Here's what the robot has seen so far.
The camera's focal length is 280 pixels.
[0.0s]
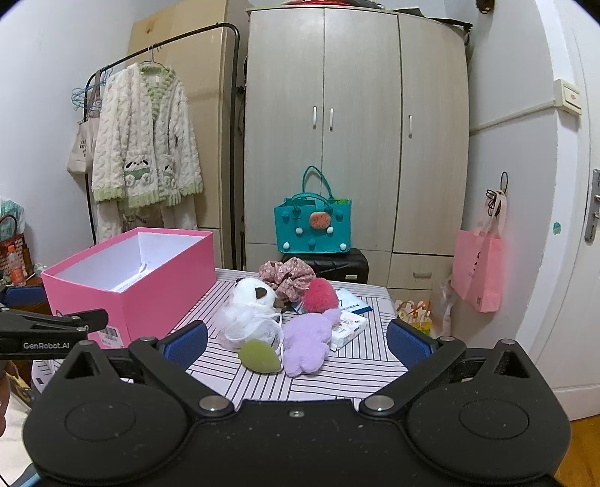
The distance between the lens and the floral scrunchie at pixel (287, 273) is 46.2cm.
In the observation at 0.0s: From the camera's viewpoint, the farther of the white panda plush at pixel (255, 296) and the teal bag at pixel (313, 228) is the teal bag.
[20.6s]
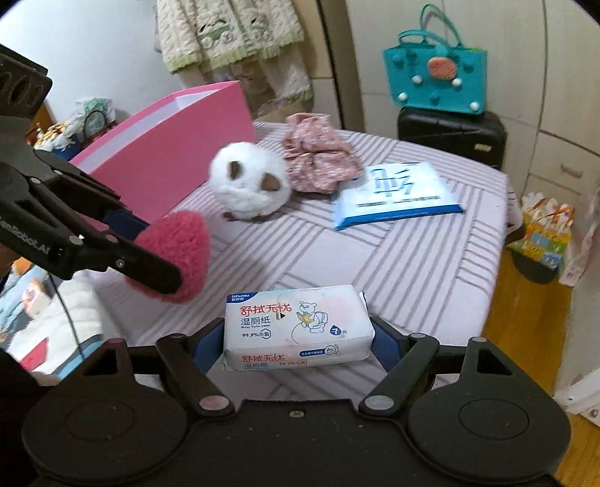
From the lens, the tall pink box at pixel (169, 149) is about 29.5cm away.
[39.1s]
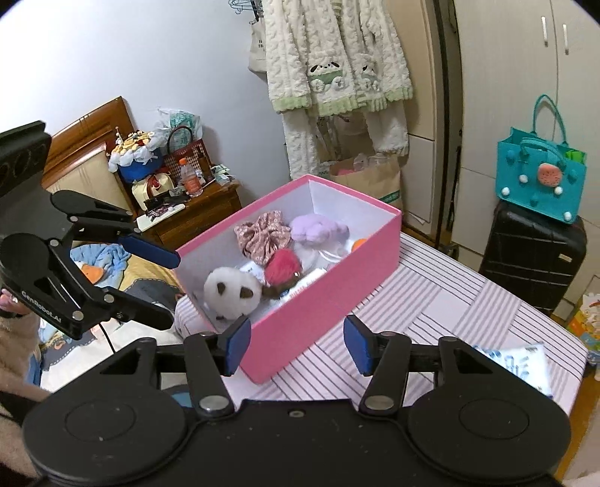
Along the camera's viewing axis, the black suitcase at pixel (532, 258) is 62.3cm out.
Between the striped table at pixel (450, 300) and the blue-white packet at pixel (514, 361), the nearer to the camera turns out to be the blue-white packet.
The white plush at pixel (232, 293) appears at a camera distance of 36.9cm.
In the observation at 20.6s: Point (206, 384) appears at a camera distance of 6.9cm.
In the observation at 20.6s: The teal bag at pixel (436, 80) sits 58.9cm from the camera.
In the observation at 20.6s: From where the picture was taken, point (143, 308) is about 23.0cm away.
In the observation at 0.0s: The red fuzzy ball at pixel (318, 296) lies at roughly 42.8cm from the camera.
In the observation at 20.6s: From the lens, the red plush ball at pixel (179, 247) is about 15.1cm away.
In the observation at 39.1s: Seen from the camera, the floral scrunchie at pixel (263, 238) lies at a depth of 41.6cm.
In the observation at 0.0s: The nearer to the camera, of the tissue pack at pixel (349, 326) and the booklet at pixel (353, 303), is the tissue pack.
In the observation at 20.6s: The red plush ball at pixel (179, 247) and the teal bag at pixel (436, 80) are 80.4cm apart.
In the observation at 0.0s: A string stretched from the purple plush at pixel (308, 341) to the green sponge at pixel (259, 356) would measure 6.3cm.
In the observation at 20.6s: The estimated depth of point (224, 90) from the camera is 32.1cm.
